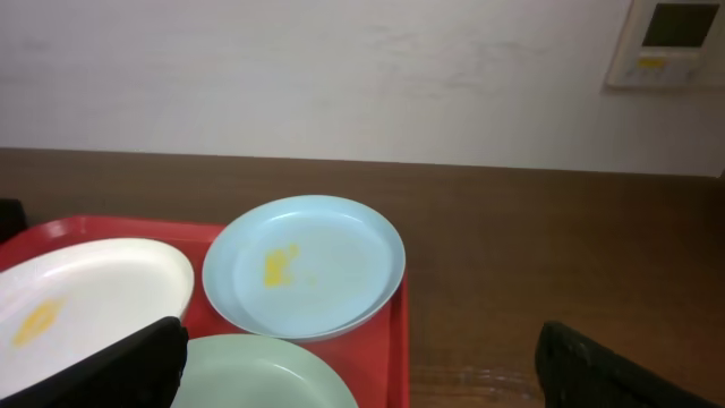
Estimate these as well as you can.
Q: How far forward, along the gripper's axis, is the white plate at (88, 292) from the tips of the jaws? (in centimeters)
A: 19.3
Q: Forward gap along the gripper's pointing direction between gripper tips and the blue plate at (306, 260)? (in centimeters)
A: 23.8
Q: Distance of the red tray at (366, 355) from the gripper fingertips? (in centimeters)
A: 20.9
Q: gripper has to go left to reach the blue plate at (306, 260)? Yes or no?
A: yes
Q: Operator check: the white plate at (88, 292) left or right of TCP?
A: left
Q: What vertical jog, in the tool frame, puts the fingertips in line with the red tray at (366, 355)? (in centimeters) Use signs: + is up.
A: -15.6
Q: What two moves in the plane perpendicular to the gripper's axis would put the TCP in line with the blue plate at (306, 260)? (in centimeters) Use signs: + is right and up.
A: [-5.4, -13.4]
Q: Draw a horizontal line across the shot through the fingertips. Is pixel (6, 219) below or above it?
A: above
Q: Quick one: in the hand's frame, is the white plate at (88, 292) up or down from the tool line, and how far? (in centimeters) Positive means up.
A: -14.1
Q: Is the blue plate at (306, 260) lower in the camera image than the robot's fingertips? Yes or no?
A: no
